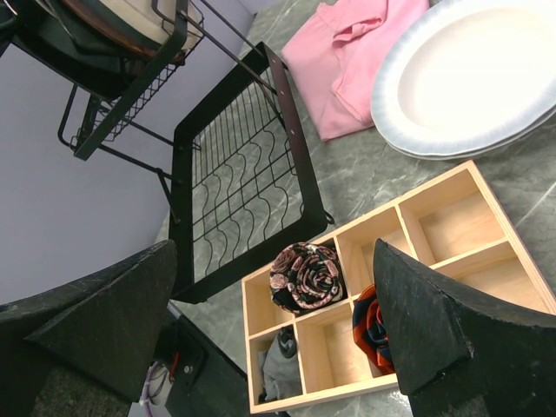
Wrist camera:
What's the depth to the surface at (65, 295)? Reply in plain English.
Close to 8.5 centimetres.
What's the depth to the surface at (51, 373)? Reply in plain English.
Close to 7.2 centimetres.
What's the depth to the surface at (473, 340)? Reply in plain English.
Close to 6.7 centimetres.
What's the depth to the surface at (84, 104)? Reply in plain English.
Close to 62.6 centimetres.
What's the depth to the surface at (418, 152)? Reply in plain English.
Close to 34.9 centimetres.
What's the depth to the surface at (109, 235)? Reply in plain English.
Close to 76.5 centimetres.
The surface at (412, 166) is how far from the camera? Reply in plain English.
I'd estimate 40.6 centimetres.
